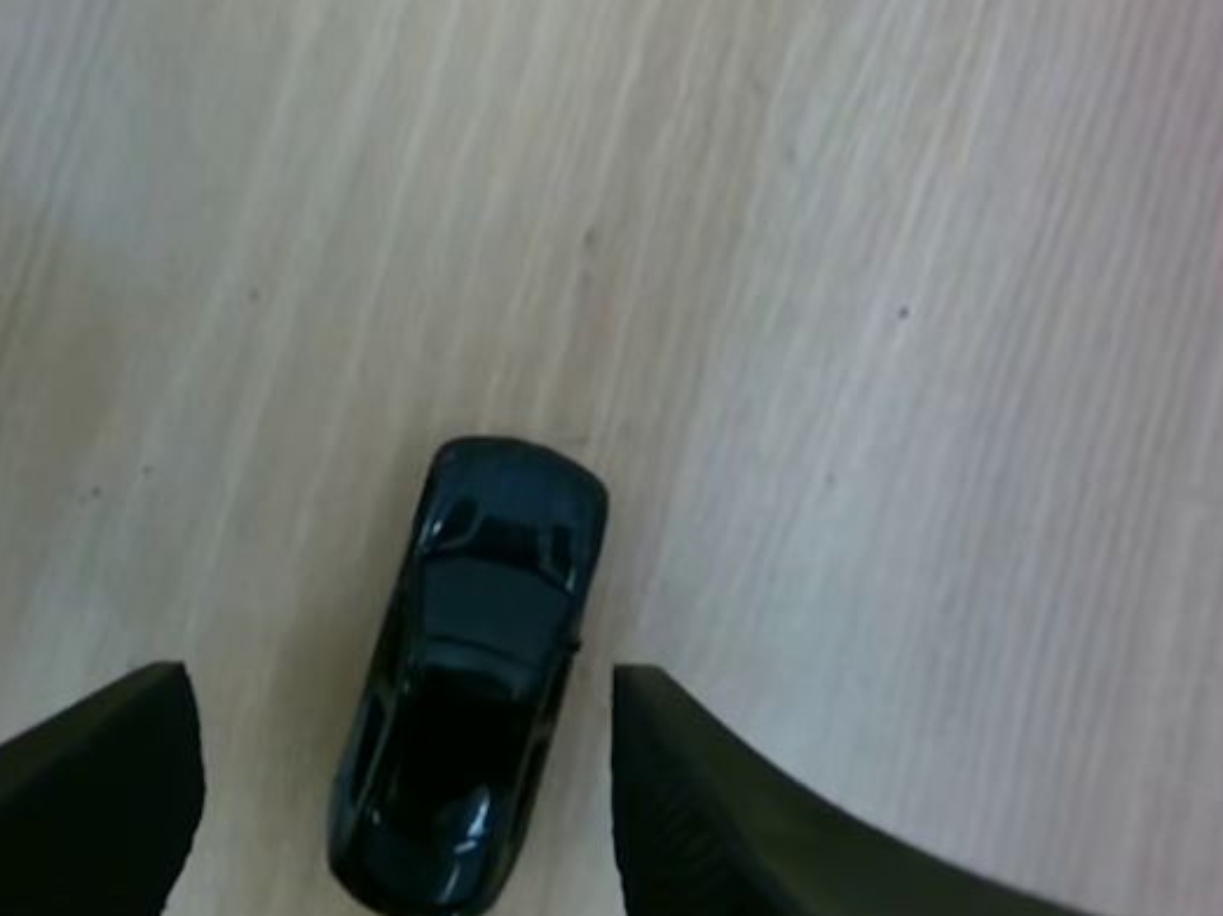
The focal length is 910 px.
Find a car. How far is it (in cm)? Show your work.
Pixel: (458, 715)
Opposite edges: (372, 655), (557, 708)
Size in the image = sqrt((557 - 372)**2 + (708 - 655)**2) = 192 px
Actual size ~ 2.7 cm
Depth = focal length * actual size / size in the image = 910 * 2.7 / 192 = 12.8 cm
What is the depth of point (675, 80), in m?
0.147
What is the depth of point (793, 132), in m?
0.148
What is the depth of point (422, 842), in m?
0.122
